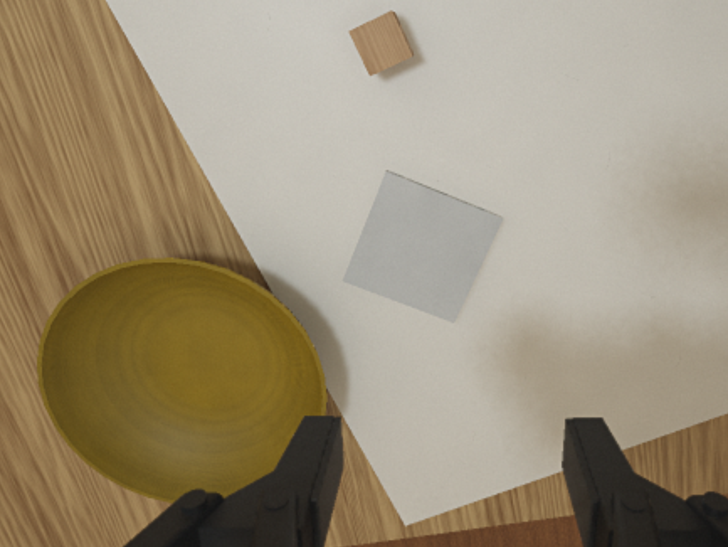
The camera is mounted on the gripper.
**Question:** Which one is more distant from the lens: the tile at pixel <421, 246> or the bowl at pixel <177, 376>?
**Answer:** The bowl.

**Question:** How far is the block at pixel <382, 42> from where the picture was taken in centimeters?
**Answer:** Approximately 30.5 cm.

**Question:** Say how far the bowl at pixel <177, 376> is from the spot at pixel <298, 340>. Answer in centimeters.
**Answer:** Approximately 10.3 cm.

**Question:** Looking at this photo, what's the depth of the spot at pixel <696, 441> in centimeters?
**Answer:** Approximately 41.4 cm.

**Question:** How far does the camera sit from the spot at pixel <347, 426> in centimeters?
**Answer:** Approximately 44.7 cm.

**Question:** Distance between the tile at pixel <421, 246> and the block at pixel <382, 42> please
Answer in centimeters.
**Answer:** Approximately 13.5 cm.

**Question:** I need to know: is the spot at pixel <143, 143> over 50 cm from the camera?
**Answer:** No.

